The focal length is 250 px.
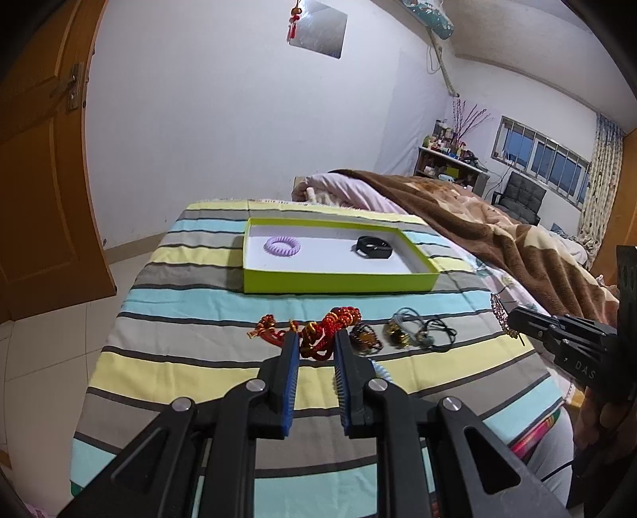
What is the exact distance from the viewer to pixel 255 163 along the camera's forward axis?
1346 millimetres

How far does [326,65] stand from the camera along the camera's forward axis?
121.4cm

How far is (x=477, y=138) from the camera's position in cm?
208.2

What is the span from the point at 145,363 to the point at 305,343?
177mm

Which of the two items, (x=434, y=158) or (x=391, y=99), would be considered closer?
(x=391, y=99)

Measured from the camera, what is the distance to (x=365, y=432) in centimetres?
5.9

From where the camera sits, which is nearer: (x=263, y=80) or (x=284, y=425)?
(x=284, y=425)

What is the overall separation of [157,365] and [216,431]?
188mm

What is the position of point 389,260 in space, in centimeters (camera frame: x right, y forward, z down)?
(12.1, 41.0, 0.1)

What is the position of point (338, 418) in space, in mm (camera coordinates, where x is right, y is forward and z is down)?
(18, 175, 133)

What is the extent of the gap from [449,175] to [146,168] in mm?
2698

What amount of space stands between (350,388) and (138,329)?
24.5 cm

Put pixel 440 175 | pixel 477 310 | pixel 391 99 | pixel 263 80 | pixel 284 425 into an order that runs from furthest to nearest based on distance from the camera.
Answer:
pixel 440 175 > pixel 391 99 > pixel 263 80 > pixel 477 310 > pixel 284 425

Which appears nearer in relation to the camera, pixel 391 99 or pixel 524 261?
pixel 524 261

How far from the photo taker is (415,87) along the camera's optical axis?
69.81 inches

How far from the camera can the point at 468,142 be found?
85.71 inches

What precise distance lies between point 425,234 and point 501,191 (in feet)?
7.848

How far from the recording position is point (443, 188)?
4.016ft

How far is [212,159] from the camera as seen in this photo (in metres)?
1.169

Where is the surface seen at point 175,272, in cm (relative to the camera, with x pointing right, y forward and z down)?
(-19.3, 29.0, 1.6)

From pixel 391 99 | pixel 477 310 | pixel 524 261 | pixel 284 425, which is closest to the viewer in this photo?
pixel 284 425

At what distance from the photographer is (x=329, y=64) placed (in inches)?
48.12

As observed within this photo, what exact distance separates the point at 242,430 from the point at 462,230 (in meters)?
0.891
